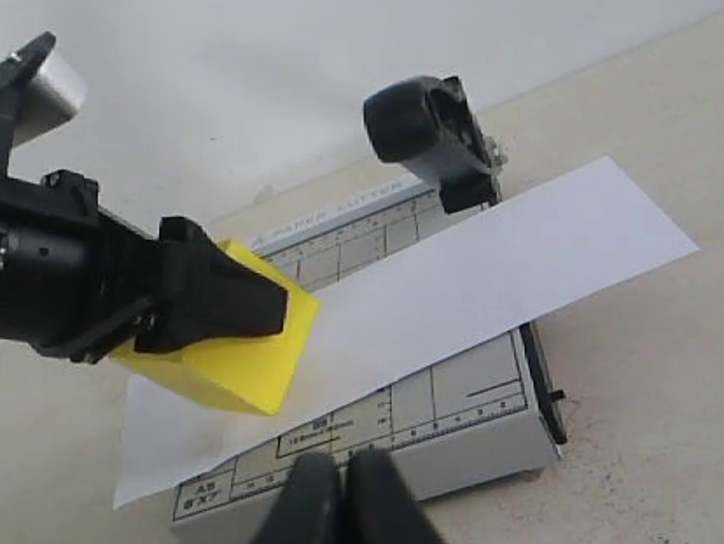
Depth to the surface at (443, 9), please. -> It's roughly 63.5 centimetres from the lens.
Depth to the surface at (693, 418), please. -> It's roughly 36.4 centimetres from the lens.
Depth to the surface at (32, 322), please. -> It's roughly 32.4 centimetres from the lens.
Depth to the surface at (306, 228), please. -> It's roughly 55.7 centimetres from the lens.
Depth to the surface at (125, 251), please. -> It's roughly 33.8 centimetres from the lens.
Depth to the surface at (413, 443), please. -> It's roughly 36.6 centimetres from the lens.
